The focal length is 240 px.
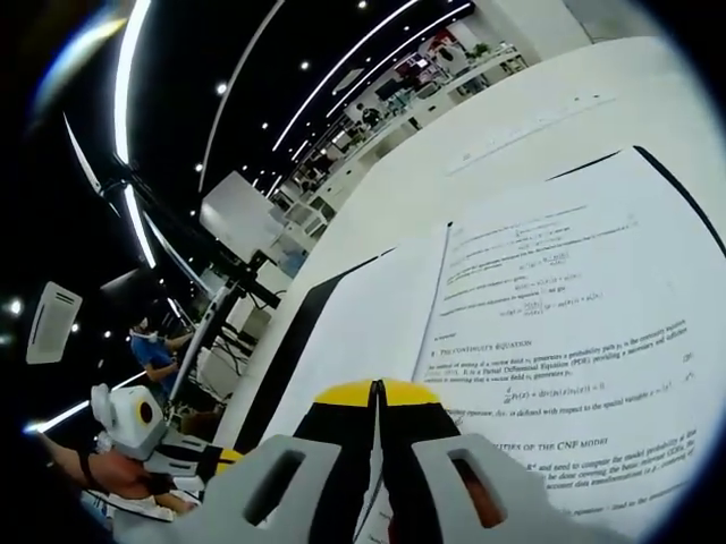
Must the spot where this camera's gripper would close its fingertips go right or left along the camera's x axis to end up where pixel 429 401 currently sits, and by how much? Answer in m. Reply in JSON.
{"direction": "right", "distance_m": 0.019}

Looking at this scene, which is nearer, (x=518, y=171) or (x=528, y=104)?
(x=518, y=171)

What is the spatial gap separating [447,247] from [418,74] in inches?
201.01

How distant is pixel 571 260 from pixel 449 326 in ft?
0.265

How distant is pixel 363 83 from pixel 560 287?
6363mm

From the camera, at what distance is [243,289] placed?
0.541 m

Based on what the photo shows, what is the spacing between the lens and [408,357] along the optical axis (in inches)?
5.65

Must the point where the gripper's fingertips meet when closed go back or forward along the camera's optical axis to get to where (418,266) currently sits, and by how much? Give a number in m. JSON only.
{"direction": "forward", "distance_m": 0.078}

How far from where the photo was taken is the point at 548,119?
0.634 ft

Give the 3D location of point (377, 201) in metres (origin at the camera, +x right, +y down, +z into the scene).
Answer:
(0.011, -0.161, 0.487)

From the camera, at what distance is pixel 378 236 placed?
0.346m

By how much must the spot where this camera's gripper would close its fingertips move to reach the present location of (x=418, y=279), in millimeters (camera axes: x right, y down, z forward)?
(33, -60, 67)

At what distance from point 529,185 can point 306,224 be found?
331.2 cm

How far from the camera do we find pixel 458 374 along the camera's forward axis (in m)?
0.109

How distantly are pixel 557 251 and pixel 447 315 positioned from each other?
7.8 cm

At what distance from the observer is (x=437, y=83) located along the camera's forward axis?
3.023 m

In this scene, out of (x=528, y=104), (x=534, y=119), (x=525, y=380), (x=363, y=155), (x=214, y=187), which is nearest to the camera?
(x=525, y=380)

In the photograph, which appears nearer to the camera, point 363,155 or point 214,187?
point 363,155

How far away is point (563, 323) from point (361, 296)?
198mm

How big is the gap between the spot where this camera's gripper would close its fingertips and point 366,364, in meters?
0.046

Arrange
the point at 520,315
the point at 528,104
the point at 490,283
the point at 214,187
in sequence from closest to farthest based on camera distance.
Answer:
the point at 520,315 → the point at 490,283 → the point at 528,104 → the point at 214,187

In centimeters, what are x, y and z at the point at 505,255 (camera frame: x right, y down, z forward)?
(8.4, -1.4, 13.4)

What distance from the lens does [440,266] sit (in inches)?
7.00

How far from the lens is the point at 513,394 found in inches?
3.15

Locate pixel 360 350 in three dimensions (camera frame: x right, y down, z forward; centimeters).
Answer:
(-0.9, 5.9, 18.9)

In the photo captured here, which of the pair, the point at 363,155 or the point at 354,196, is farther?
the point at 363,155

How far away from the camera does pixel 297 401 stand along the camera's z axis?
8.17 inches
